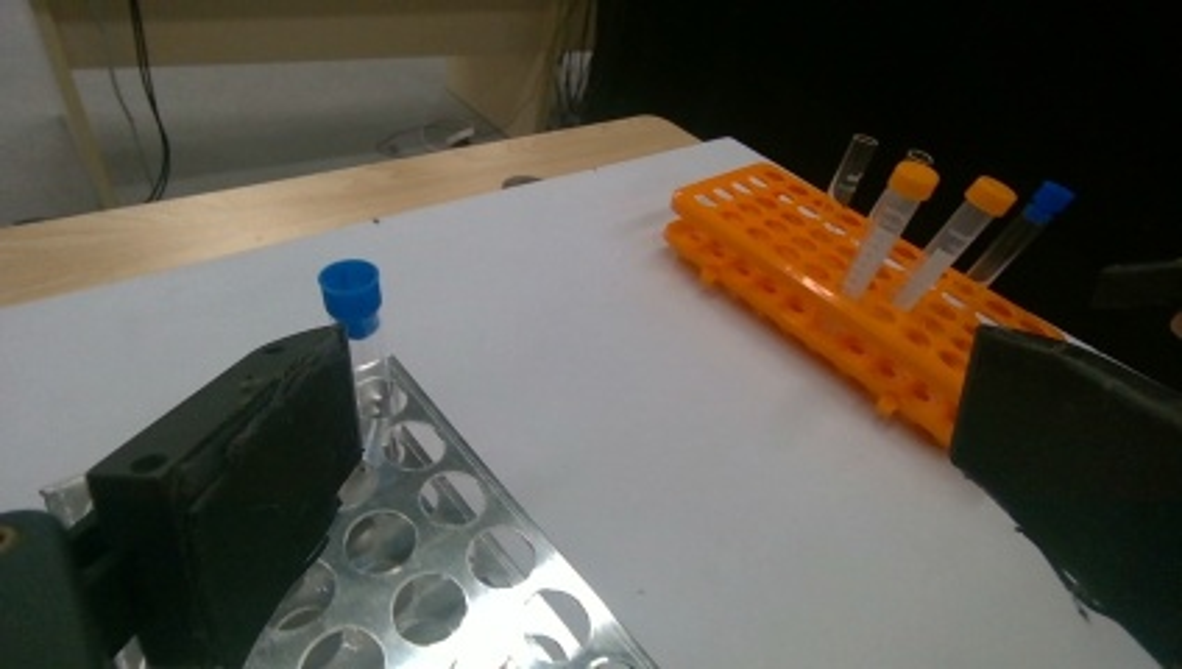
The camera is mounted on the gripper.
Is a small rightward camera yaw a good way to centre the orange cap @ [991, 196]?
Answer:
yes
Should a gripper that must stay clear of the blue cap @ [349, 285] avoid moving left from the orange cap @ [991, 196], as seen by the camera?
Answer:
yes
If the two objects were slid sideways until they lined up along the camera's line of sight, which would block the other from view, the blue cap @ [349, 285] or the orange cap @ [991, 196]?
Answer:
the blue cap
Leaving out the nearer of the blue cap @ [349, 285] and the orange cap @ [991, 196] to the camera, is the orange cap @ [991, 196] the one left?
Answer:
yes
